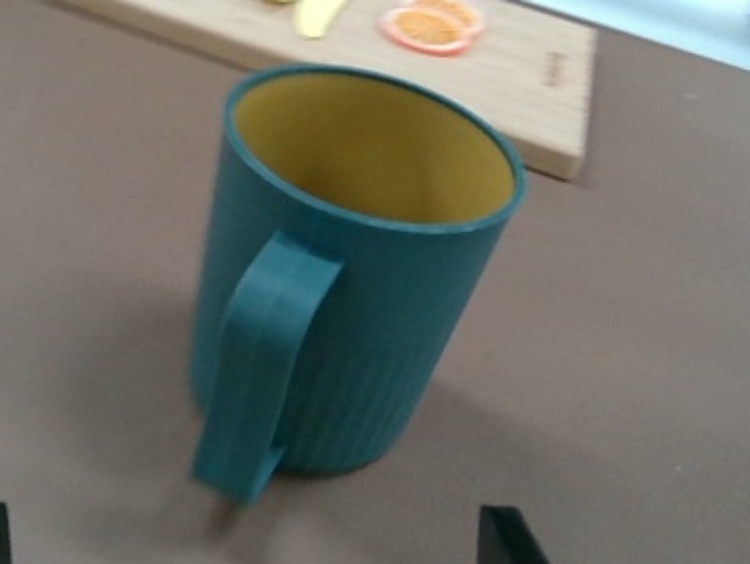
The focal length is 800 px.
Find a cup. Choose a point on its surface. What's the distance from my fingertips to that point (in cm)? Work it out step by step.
Where the fingertips would meet: pixel (243, 551), depth ≈ 16.4 cm
Cup: pixel (359, 279), depth ≈ 18.8 cm
Ahead = object depth − fingertip depth = 18.8 − 16.4 = 2.4 cm
Right of the fingertips ≈ 2.6 cm
Down from the fingertips ≈ -5.5 cm
Straight-line distance = √(ahead² + right² + down²) = √(2.4² + 2.6² + (-5.5)²) = 6.5 cm
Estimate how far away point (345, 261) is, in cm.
18.5
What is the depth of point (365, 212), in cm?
25.9
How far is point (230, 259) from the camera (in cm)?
20.5
